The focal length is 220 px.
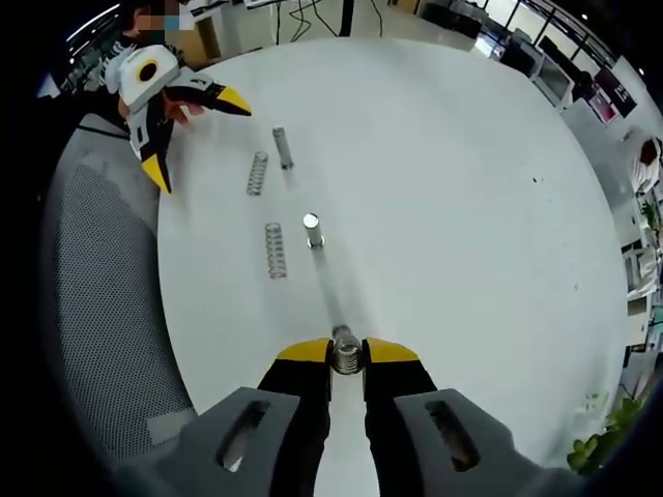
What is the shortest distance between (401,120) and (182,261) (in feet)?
1.107

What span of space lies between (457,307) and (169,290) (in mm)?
318

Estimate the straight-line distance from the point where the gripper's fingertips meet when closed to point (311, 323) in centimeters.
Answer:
7.4

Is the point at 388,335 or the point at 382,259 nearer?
the point at 388,335

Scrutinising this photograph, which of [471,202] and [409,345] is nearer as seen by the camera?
[409,345]

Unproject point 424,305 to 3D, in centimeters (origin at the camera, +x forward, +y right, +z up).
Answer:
(20.1, 8.3, -6.0)

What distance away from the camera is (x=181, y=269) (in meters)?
0.198

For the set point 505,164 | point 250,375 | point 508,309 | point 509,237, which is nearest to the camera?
point 250,375

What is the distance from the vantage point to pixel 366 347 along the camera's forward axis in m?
0.106

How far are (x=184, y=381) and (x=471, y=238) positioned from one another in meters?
0.368

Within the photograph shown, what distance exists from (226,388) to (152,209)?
0.262m

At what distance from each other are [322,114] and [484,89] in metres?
0.424

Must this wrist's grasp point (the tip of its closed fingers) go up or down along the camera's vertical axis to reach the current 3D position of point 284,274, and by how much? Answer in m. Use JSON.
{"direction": "up", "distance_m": 0.034}

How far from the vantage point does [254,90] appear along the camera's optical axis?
0.282 m

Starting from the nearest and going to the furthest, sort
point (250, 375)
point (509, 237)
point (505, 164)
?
point (250, 375) < point (509, 237) < point (505, 164)

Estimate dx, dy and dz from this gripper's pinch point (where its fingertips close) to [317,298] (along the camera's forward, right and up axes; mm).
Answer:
(73, -25, 13)

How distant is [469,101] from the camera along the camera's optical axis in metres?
0.310

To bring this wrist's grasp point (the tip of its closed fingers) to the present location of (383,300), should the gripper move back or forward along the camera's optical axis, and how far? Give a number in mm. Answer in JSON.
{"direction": "forward", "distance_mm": 75}

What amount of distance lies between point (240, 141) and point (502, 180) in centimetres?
38.1

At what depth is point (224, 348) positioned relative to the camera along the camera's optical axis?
7.05 inches

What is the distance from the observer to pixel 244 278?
0.200 meters

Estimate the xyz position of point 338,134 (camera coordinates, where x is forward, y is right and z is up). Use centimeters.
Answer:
(25.5, -0.2, 14.2)

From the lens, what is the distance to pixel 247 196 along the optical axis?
225mm

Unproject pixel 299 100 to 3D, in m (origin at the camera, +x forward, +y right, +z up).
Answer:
(0.273, -0.060, 0.216)

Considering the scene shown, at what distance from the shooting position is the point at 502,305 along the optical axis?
0.667 ft

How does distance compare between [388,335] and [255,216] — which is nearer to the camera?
[388,335]

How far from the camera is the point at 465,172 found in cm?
25.2
